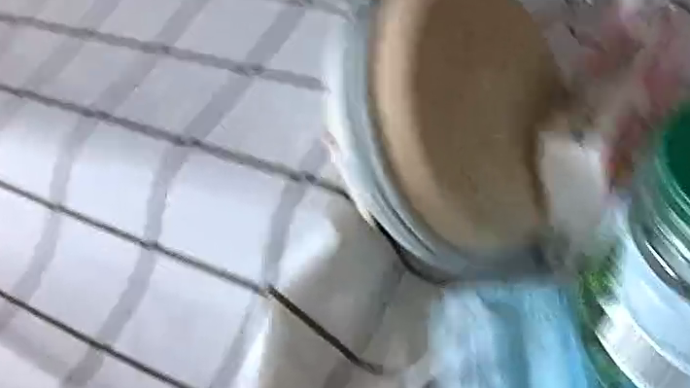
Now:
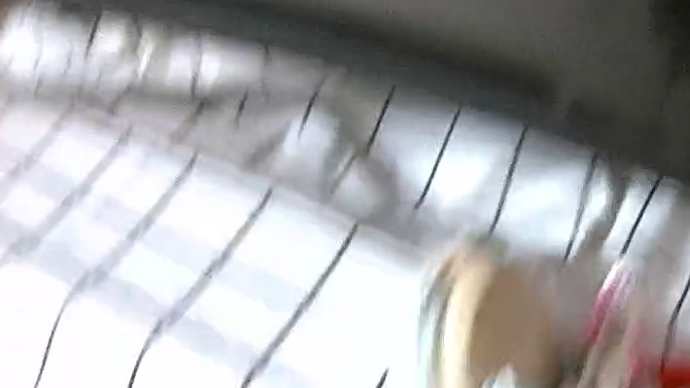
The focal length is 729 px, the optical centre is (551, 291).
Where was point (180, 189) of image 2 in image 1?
out of view
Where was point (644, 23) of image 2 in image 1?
out of view
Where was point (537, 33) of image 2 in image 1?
out of view
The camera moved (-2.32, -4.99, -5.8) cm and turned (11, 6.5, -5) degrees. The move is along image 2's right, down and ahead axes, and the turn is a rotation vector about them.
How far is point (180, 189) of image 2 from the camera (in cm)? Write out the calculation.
Same point in image 1: out of view, so can't triangulate
Depth ≈ 31.0 cm
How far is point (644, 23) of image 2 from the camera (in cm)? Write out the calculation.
Same point in image 1: out of view, so can't triangulate
Depth ≈ 31.8 cm
